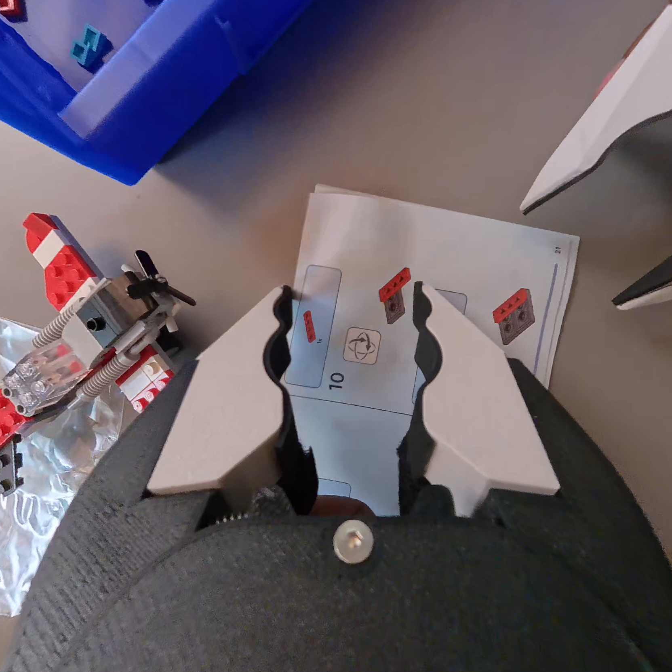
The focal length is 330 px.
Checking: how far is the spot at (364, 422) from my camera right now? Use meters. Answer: Around 0.155 meters.
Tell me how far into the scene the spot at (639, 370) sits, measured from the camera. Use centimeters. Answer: Around 14.8 centimeters.
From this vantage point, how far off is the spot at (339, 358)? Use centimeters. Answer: Around 15.5 centimeters.
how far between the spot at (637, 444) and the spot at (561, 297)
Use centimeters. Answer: Around 7.9 centimeters.
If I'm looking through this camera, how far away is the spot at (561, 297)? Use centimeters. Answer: Around 14.7 centimeters.
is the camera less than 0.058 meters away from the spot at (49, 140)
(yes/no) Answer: No.
